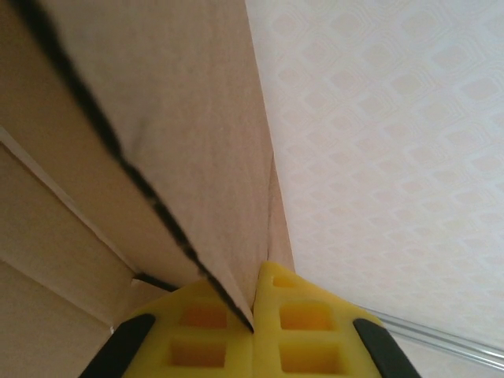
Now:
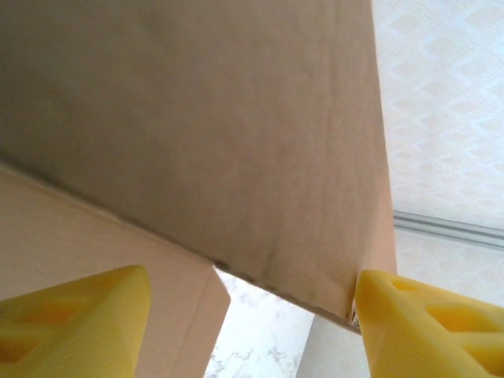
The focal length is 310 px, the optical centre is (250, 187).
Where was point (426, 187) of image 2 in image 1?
[352, 278]
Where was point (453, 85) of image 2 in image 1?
[371, 204]
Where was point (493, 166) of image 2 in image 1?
[400, 268]
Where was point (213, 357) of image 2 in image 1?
out of view
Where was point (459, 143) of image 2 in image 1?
[376, 246]
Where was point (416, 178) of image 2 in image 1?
[344, 270]
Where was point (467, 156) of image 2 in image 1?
[382, 257]
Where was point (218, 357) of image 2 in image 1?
out of view
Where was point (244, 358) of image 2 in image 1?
out of view
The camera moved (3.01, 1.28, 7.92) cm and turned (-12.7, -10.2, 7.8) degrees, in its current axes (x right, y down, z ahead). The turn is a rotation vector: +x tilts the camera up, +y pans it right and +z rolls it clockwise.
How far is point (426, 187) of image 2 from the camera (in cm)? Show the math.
Same point in image 1: (352, 278)
Lens distortion: small
Corrected for the turn = (352, 278) rotated by (12.7, 10.2, -7.8) degrees = (420, 192)
Shift in x = 420 - 426 = -6 px, too small to triangulate
Estimated depth: about 59.6 cm
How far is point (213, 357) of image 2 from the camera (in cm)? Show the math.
Same point in image 1: out of view, so can't triangulate
Estimated depth: about 33.4 cm
